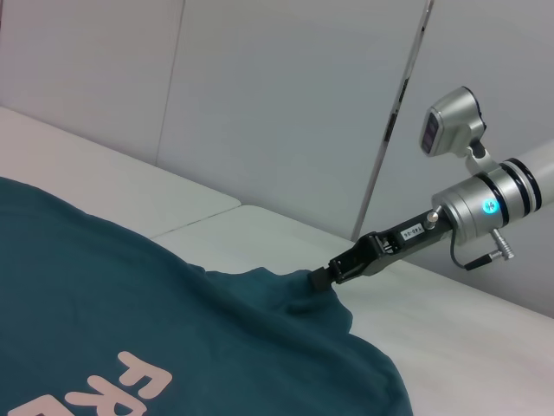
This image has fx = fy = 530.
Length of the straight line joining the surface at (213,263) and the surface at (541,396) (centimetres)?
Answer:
36.9 cm
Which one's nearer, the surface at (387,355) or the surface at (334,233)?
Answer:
the surface at (387,355)
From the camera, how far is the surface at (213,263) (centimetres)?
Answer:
62.7 cm
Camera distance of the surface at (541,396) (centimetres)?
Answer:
52.0 cm
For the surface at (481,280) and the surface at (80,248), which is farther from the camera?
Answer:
the surface at (481,280)
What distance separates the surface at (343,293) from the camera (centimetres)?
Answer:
63.7 cm
